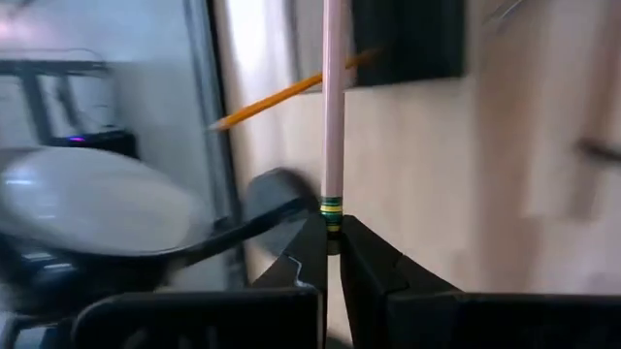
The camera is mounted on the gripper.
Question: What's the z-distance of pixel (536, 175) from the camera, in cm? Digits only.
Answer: 25

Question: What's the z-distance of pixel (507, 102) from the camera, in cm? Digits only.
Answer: 25

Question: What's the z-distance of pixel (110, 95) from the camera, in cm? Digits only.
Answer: 258

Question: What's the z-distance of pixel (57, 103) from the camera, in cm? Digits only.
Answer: 251

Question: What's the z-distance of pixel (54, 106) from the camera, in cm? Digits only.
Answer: 249

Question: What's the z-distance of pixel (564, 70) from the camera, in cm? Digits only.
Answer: 22

